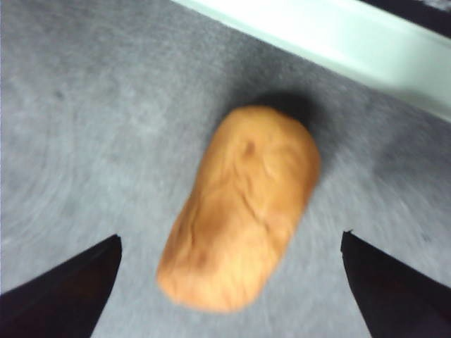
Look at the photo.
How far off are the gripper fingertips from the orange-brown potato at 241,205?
1.7 centimeters
